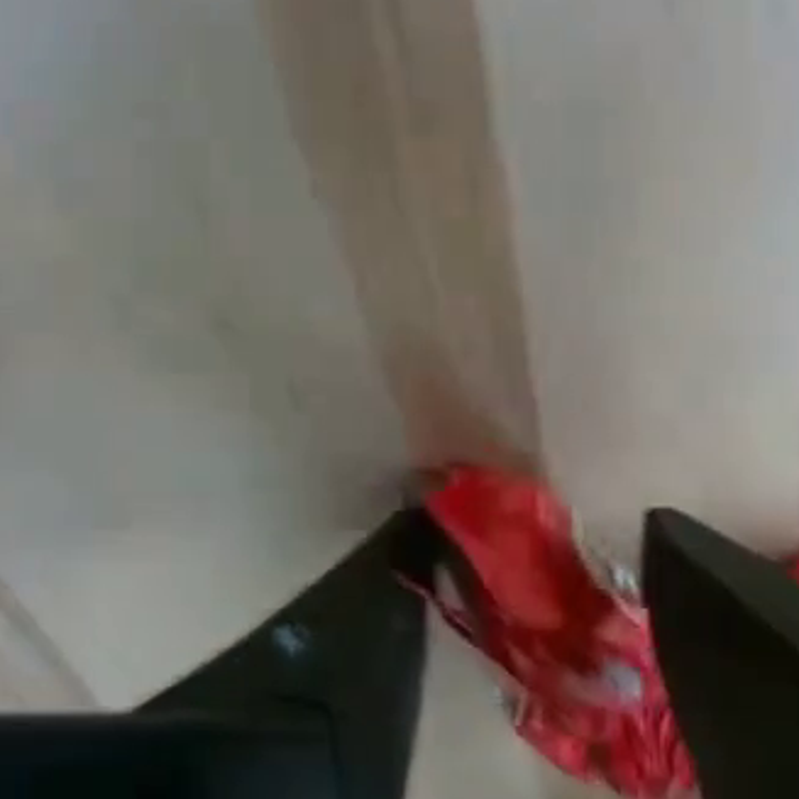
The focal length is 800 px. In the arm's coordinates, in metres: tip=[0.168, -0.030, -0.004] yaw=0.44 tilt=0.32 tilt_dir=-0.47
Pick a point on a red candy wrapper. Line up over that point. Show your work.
Red candy wrapper: at (546, 621)
Spot straight below the gripper: (556, 554)
Error right in the image ≈ -0.004 m
Error up in the image ≈ -0.004 m
Image right, in the arm's axes = (cos(yaw), sin(yaw)) = (cos(0.44), sin(0.44)) = (0.905, 0.426)
Image up, in the arm's axes = (-sin(yaw), cos(yaw)) = (-0.426, 0.905)
Move = error right * image right + error up * image up = -0.004 * (0.905, 0.426) + (-0.004) * (-0.426, 0.905) = (-0.002, -0.005) m
Target = tip + move = (0.168, -0.030) + (-0.002, -0.005) = (0.166, -0.035) m
Distance to move = sqrt((-0.002)^2 + (-0.005)^2) = 0.005 m
Lined up before moving (within 0.02 m)? 0.005 < 0.02, so yes
